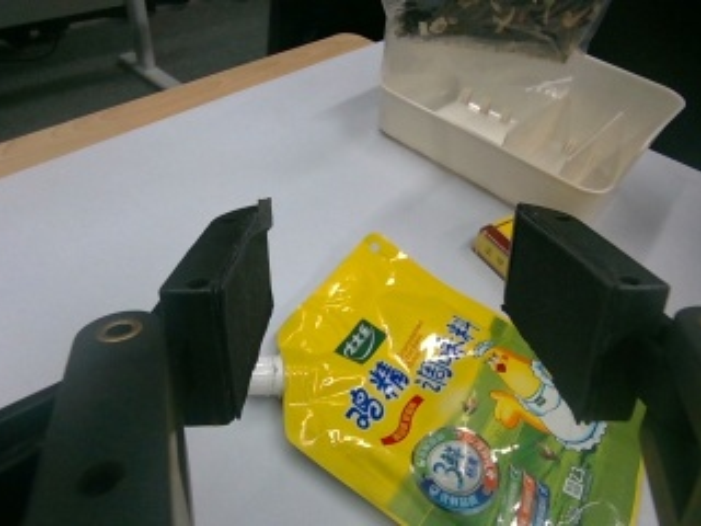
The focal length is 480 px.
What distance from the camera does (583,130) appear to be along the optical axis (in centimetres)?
45.4

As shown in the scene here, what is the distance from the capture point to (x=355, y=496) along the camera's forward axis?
0.23 metres

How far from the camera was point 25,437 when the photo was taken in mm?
67

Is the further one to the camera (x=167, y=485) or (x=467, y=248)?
(x=467, y=248)

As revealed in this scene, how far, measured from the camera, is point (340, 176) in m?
0.41

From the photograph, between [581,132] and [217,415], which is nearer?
[217,415]

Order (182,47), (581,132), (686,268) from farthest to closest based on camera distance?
(182,47), (581,132), (686,268)

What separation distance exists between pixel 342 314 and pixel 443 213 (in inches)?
5.75

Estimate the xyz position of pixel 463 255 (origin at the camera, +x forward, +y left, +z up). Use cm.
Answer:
(36.0, -8.6, 0.6)

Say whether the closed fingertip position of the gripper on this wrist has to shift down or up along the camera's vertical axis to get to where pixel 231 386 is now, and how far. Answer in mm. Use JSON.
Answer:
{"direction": "down", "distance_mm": 26}

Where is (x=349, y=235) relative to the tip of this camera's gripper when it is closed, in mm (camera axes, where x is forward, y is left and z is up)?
(251, 7, 16)

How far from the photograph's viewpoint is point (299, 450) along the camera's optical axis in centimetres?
24.2

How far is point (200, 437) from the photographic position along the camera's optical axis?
0.24m

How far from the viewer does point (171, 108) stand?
461 mm

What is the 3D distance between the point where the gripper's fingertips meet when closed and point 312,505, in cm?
16.9

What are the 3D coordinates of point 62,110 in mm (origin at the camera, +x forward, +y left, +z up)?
(1585, 955, 505)

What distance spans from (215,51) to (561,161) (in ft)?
6.35

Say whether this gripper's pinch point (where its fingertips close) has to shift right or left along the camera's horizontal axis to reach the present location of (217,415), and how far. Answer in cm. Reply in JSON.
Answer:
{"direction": "left", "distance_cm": 3.0}

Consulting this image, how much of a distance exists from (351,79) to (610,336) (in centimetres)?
51.1

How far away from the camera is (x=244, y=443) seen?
0.791 ft

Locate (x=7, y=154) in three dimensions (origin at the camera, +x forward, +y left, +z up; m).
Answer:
(0.396, 0.283, 0.090)

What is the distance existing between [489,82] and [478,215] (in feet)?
0.60

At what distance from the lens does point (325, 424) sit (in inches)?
9.49

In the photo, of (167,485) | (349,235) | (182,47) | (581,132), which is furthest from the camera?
(182,47)

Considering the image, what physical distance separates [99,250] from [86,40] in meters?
2.06

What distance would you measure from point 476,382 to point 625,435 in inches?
3.24

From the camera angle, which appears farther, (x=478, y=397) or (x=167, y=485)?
(x=478, y=397)
